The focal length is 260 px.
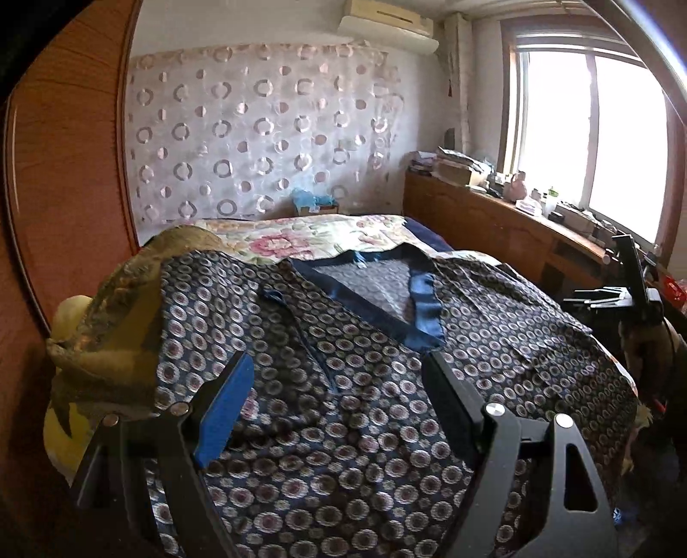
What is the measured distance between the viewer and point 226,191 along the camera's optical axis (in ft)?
5.938

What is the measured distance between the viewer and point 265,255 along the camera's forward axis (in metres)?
1.026

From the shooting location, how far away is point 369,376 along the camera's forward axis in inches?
9.21

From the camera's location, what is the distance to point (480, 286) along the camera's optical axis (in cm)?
39.2

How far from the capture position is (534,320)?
0.318 meters

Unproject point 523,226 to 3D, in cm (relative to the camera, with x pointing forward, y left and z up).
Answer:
(121.7, -106.9, 35.5)

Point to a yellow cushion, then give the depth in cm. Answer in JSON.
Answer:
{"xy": [116, 313], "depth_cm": 21.9}

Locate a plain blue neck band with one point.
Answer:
(423,301)

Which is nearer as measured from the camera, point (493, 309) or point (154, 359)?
point (154, 359)

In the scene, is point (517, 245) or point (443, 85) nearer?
point (517, 245)

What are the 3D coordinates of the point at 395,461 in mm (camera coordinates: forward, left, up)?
(160, -43, -125)

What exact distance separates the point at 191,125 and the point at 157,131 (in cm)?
27.7

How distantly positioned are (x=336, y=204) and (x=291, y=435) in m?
1.932

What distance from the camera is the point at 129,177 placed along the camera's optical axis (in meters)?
1.469

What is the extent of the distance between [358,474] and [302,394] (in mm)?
81

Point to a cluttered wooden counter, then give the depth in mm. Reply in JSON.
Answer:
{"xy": [494, 210], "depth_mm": 1399}

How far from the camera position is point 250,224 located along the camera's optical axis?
132.7 centimetres

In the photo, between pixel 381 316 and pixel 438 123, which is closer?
pixel 381 316

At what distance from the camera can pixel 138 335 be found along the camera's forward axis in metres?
0.185

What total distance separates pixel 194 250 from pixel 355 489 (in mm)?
303

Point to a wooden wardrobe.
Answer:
(65, 172)
